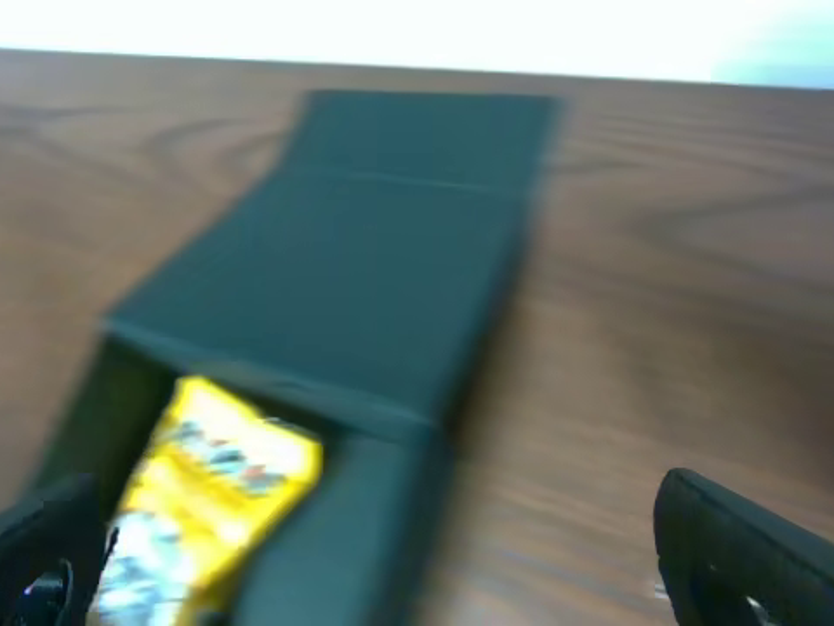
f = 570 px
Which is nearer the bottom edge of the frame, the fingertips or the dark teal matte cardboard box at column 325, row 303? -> The fingertips.
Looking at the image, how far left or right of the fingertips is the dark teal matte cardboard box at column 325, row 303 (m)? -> Left by 0.026 meters.
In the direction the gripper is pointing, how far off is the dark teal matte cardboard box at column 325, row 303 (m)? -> Around 0.202 meters.
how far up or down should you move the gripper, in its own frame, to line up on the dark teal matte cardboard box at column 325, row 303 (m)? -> Down by 0.049 meters.
